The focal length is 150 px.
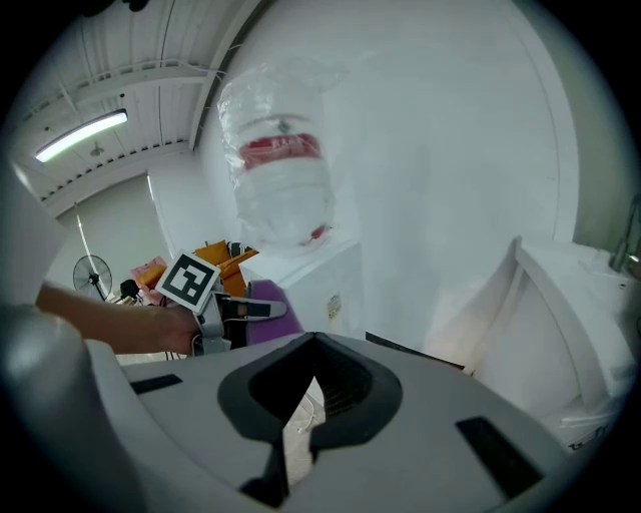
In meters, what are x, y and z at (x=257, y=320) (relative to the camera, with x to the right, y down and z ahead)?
(-0.094, 0.095, 0.210)

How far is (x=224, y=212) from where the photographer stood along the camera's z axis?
82.51 inches

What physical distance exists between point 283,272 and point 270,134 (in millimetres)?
288

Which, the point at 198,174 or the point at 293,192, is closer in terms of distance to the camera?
the point at 293,192

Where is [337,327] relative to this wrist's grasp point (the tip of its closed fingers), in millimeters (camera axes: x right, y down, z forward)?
(56, 146, 300)

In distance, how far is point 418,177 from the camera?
44.4 cm

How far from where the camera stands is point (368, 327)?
35.73 inches

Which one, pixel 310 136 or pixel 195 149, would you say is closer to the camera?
pixel 310 136

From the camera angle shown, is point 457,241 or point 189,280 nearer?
point 189,280

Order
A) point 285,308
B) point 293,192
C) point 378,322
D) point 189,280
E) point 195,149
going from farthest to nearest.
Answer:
point 195,149
point 378,322
point 293,192
point 285,308
point 189,280

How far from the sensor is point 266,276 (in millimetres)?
319

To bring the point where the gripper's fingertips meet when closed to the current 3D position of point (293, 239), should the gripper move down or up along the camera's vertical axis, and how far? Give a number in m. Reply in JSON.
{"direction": "up", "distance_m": 0.094}

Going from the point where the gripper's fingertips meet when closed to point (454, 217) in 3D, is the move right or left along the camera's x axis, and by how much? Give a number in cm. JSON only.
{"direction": "right", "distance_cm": 46.8}

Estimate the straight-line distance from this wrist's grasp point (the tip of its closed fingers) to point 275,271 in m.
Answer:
0.242

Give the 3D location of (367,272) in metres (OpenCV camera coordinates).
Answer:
(0.242, 0.076, 0.754)

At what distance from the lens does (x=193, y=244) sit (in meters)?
2.453

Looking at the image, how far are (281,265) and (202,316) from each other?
0.697 ft

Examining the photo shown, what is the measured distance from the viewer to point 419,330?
0.657 m

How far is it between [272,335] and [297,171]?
0.314m

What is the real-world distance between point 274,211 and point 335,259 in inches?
6.87

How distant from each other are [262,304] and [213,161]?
2.570 m

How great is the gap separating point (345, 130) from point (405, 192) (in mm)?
367

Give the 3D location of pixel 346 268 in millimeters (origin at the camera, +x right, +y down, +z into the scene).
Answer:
(69, 28, 393)

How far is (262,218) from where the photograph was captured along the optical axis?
1.080ft

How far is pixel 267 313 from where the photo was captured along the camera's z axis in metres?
0.222

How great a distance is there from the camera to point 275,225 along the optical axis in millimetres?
336

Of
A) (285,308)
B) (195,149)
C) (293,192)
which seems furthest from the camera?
(195,149)
